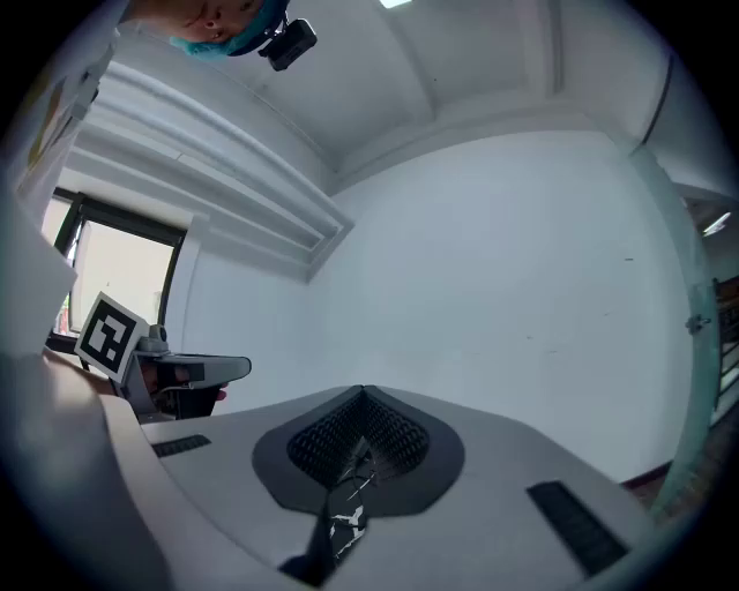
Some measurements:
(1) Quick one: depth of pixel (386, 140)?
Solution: 135.8 centimetres
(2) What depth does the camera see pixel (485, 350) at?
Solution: 72.4 centimetres
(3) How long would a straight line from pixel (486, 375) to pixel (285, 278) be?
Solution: 142.4 centimetres
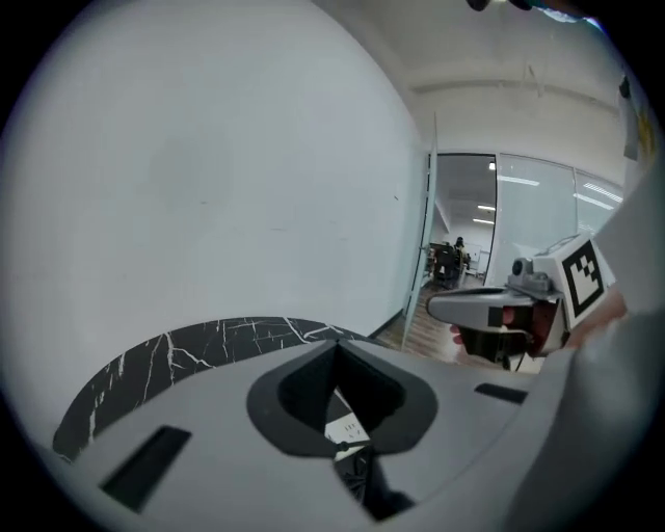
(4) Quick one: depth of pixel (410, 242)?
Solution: 158.3 centimetres
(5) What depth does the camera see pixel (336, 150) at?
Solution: 64.1 centimetres
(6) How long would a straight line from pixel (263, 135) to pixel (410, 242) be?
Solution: 160.4 centimetres
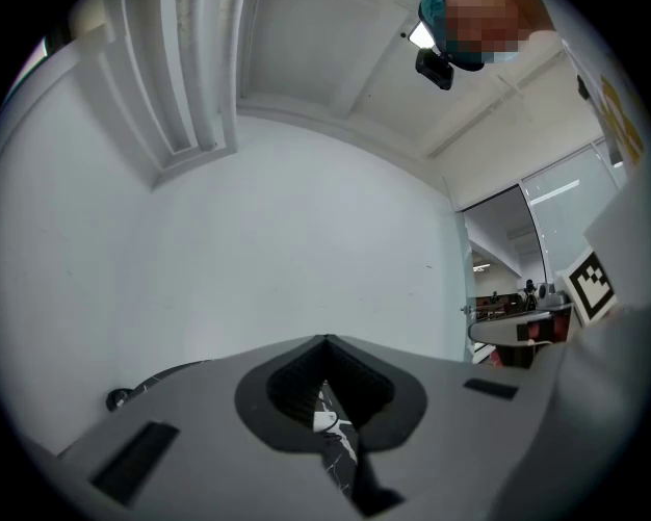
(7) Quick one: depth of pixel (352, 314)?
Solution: 93.1 centimetres
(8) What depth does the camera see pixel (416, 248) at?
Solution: 122.3 centimetres
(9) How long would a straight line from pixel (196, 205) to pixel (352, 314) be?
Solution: 116.3 centimetres
